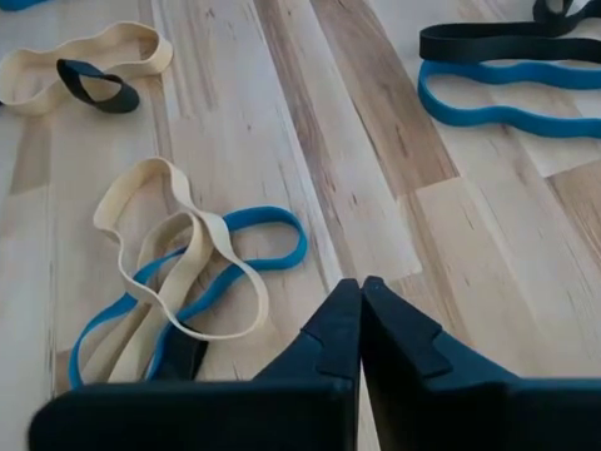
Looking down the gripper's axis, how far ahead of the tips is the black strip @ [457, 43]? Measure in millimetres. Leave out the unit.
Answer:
191
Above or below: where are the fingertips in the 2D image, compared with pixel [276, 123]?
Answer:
below
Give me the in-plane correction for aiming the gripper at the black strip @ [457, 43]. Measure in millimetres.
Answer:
75 right, 74 up
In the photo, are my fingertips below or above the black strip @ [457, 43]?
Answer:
below
